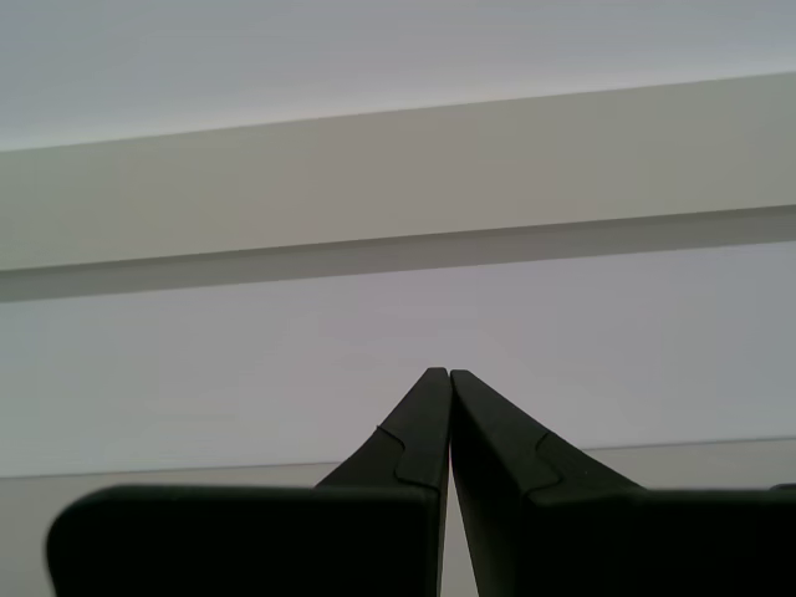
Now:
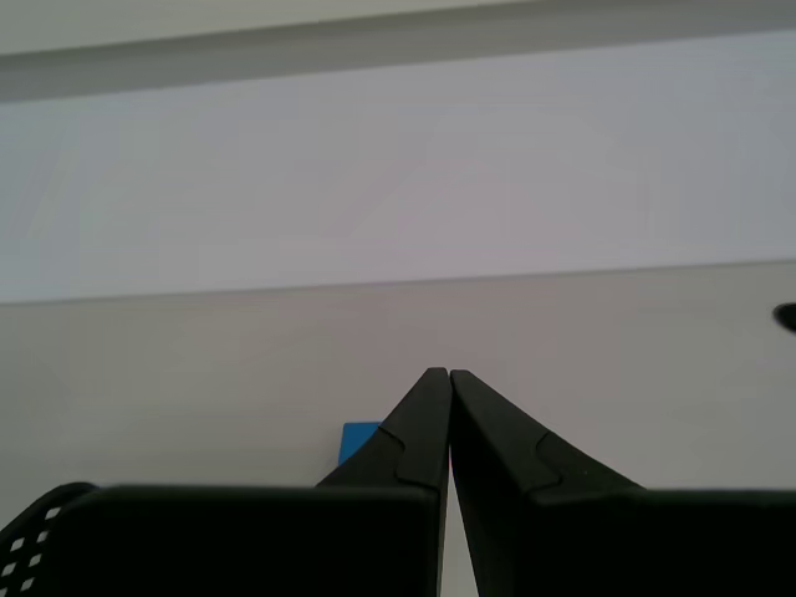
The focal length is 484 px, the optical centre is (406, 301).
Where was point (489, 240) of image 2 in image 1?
hidden
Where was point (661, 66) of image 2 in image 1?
[634, 271]
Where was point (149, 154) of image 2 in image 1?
[167, 343]
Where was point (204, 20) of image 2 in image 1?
[228, 240]
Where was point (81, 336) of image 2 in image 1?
hidden
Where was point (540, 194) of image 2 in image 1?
[533, 378]
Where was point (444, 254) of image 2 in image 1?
hidden
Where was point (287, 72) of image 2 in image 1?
[299, 276]
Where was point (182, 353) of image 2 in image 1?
hidden
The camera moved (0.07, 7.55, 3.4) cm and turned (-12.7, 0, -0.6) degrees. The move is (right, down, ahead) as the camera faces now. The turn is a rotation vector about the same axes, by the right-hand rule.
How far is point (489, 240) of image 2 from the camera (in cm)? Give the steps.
Match in image 1: hidden, so can't triangulate
Depth ~ 50.5 cm
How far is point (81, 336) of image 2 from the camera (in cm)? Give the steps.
Match in image 1: hidden, so can't triangulate
Depth ~ 52.1 cm
